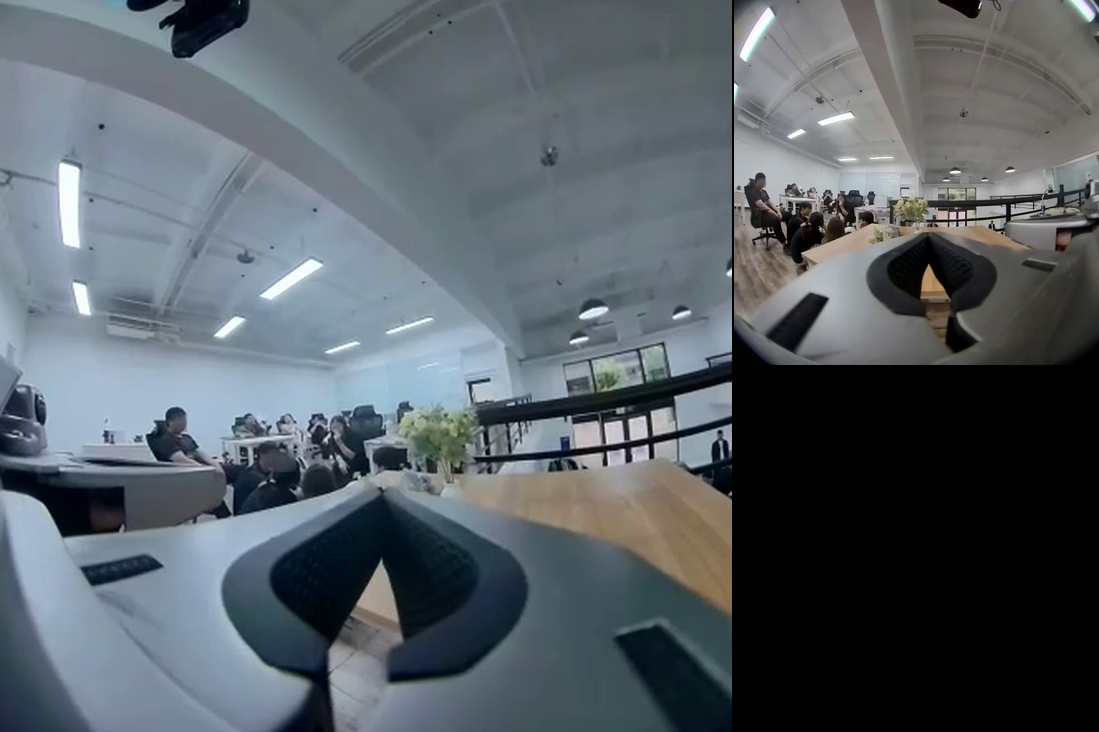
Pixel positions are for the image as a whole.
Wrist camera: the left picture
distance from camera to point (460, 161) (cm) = 223.8
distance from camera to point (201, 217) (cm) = 251.1
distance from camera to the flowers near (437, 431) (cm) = 63.9
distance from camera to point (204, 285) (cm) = 432.2
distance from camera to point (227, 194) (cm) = 225.9
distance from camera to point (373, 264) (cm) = 432.3
